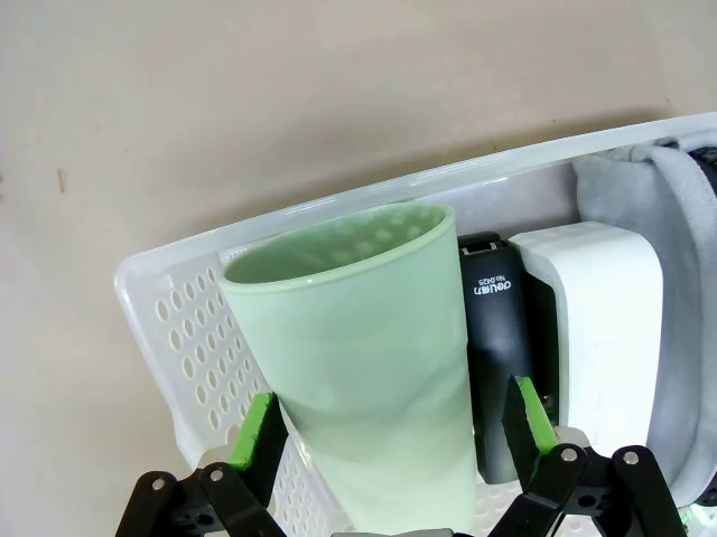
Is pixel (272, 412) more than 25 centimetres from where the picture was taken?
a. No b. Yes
a
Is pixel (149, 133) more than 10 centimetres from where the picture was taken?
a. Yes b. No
a
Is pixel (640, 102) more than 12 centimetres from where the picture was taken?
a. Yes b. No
a
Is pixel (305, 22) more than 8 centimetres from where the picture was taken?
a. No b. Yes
b
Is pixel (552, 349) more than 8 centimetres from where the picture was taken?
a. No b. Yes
b
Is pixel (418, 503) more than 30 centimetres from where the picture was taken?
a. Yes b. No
b
